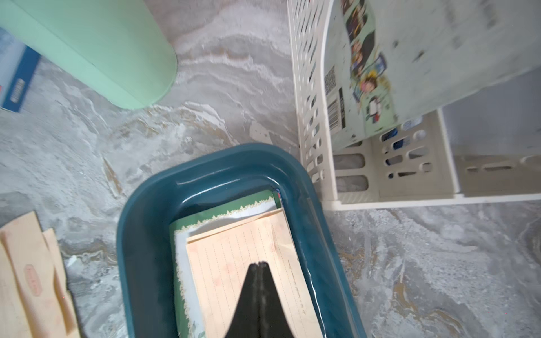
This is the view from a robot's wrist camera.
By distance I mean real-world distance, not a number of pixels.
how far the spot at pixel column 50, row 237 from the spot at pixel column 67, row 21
roughly 8.8 inches

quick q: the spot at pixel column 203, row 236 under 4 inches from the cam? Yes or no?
no

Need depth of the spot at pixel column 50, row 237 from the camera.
roughly 8.7 inches

